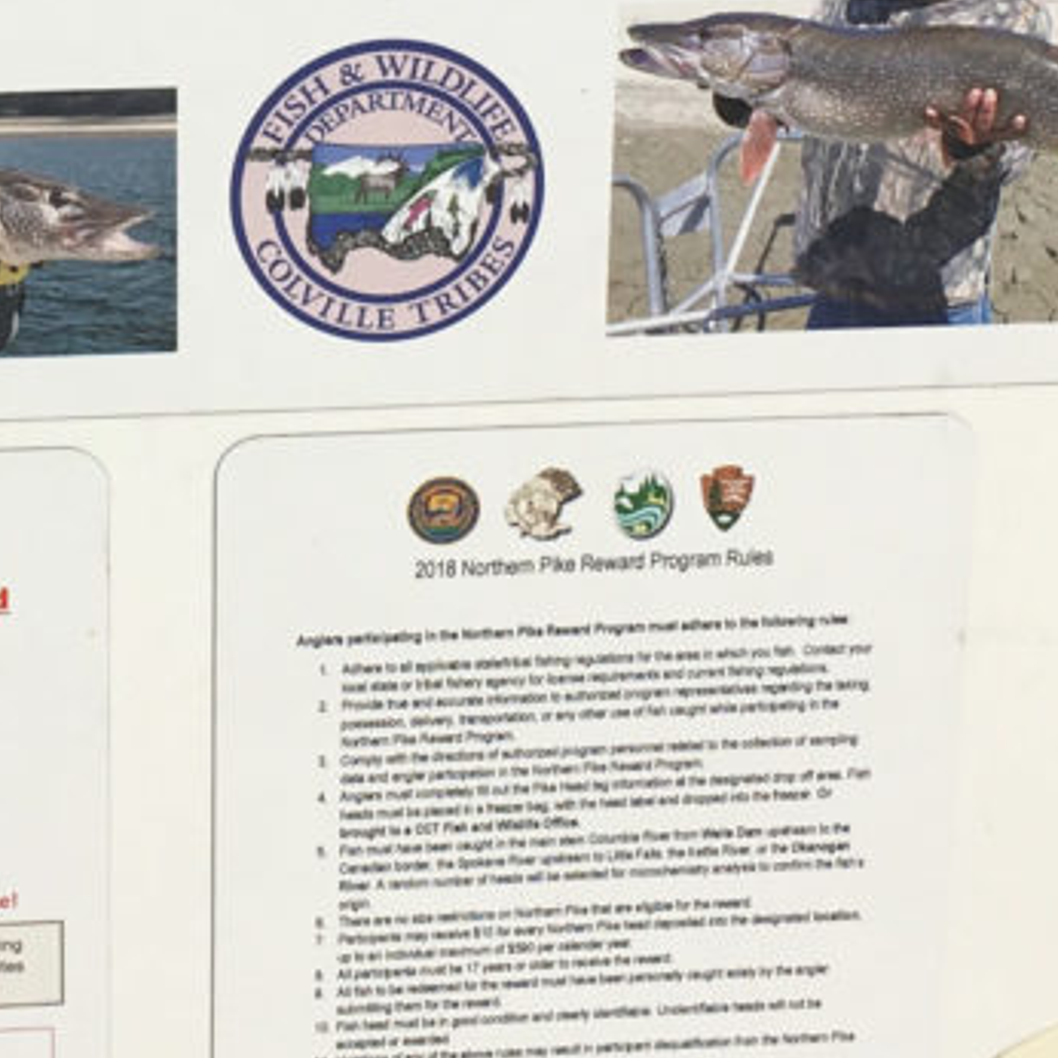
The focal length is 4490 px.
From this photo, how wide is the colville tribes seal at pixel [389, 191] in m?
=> 0.09 meters
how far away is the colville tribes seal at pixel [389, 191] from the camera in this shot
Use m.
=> 1.21 meters
